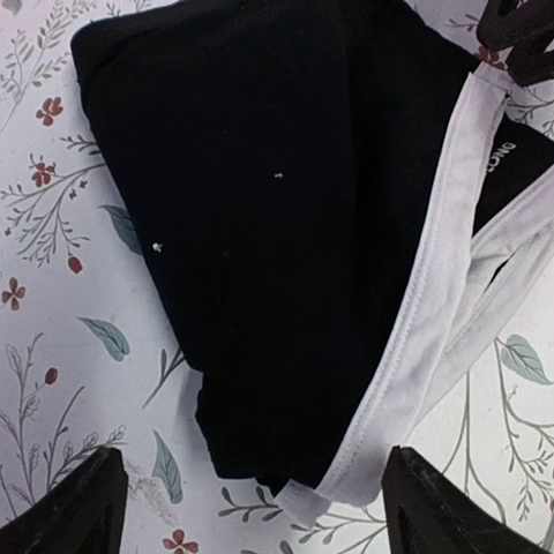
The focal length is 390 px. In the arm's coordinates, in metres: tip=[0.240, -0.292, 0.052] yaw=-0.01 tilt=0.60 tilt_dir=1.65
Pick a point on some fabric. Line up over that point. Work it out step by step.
Fabric: at (278, 121)
Spot straight below the gripper: (259, 450)
Gap right in the picture ≈ 0.007 m
Gap up in the picture ≈ 0.112 m
Picture right, in the arm's axes = (cos(yaw), sin(yaw)) = (cos(-0.01), sin(-0.01)) = (1.000, -0.010)
Picture up, in the arm's axes = (-sin(yaw), cos(yaw)) = (0.010, 1.000)
Move = gap right × picture right + gap up × picture up = 0.007 × (1.000, -0.010) + 0.112 × (0.010, 1.000) = (0.008, 0.112) m
New position = tip + move = (0.240, -0.292) + (0.008, 0.112) = (0.248, -0.180) m
Length of the move = √(0.008² + 0.112²) = 0.112 m
Lined up before moving (within 0.02 m)? 0.112 ≥ 0.02, so no
